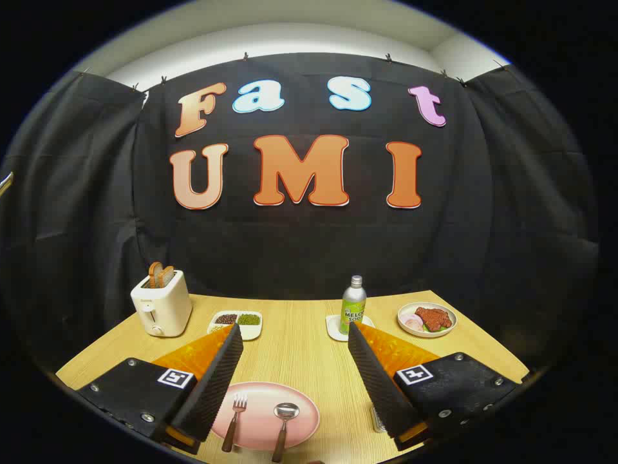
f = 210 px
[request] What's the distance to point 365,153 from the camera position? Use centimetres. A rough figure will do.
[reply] approximately 72 cm
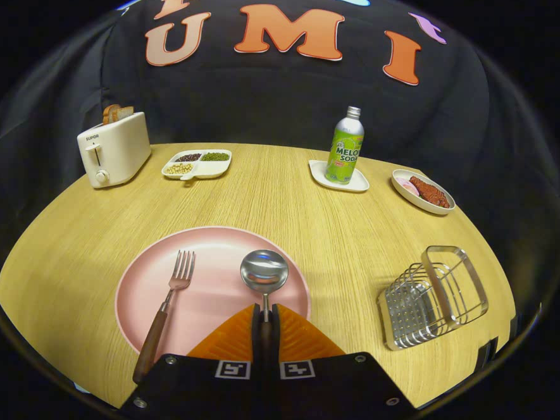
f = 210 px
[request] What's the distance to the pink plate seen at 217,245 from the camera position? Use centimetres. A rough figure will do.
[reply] approximately 25 cm
